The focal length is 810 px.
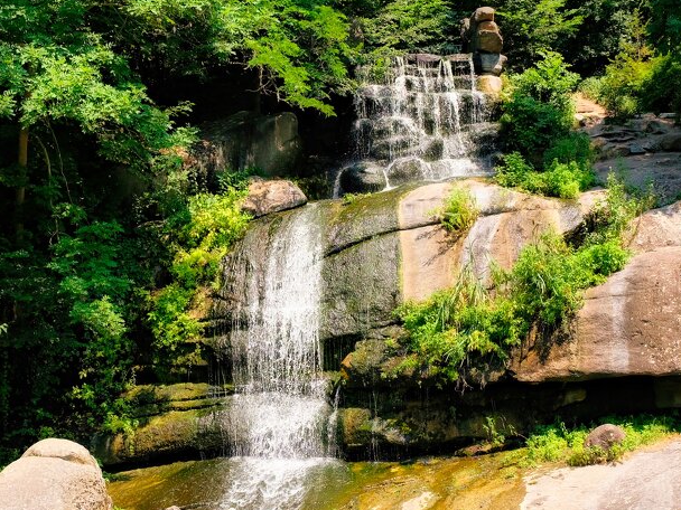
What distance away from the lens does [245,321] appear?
16451mm

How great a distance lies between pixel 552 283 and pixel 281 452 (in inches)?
227

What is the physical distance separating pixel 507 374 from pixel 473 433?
4.15 feet

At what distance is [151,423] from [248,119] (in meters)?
9.56

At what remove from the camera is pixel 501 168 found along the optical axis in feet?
60.7

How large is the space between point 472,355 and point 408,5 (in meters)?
14.4

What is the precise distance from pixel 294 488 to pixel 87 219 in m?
8.07

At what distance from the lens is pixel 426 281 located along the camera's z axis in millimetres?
15436

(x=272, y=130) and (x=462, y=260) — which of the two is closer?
(x=462, y=260)

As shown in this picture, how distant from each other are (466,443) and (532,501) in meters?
2.41

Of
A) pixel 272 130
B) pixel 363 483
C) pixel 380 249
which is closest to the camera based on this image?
pixel 363 483

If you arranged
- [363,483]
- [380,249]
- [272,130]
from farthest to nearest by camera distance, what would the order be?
[272,130]
[380,249]
[363,483]

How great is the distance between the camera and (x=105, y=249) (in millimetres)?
16357

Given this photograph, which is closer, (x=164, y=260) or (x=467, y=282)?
(x=467, y=282)

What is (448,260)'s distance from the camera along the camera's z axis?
15.6 metres

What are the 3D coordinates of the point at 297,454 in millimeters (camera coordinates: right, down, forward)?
(-791, 3658, 14720)

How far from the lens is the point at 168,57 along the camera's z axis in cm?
1908

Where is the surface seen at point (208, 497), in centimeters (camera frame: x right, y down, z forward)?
(-224, 412, 1366)

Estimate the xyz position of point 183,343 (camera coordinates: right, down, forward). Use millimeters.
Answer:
(-3247, 1837, 16571)

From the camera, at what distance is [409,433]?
46.8ft

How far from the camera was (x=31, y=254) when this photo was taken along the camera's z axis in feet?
53.8

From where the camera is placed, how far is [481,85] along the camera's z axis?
23.5m
